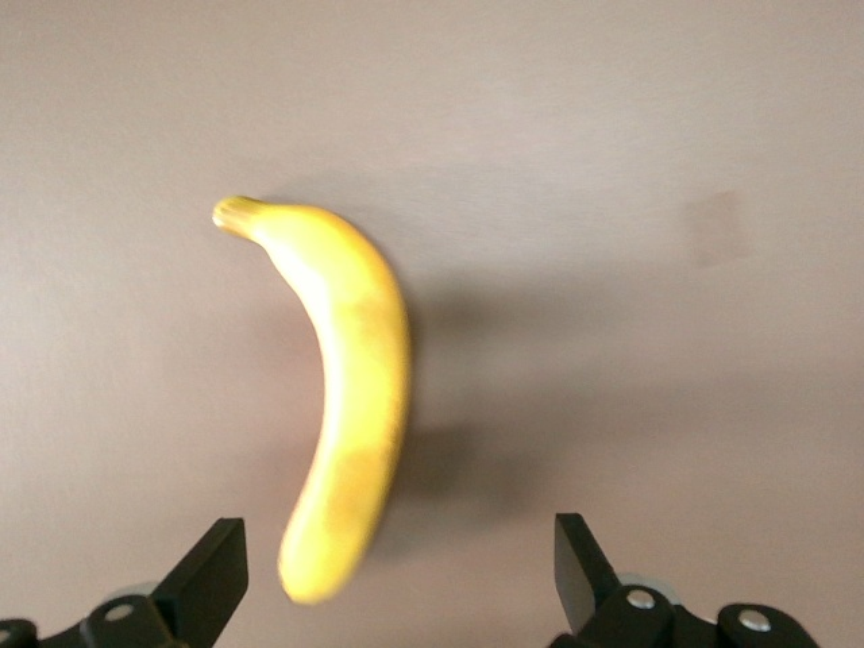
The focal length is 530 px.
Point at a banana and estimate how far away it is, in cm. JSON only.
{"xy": [343, 282], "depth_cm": 21.2}
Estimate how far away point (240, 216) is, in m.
0.226
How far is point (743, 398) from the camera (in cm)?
23.7
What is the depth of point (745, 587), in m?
0.252
